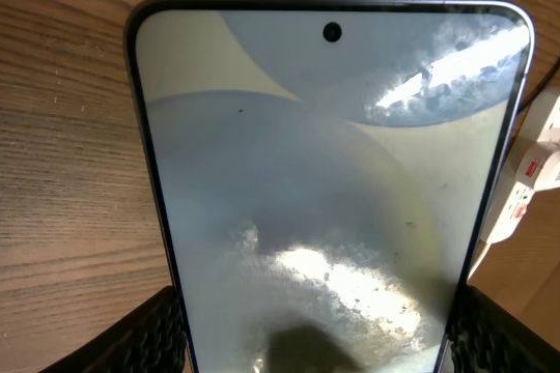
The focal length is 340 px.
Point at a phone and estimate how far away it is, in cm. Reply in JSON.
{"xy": [327, 109], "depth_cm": 6.6}
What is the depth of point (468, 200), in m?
0.075
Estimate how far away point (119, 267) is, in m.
0.254
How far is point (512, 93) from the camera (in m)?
0.065
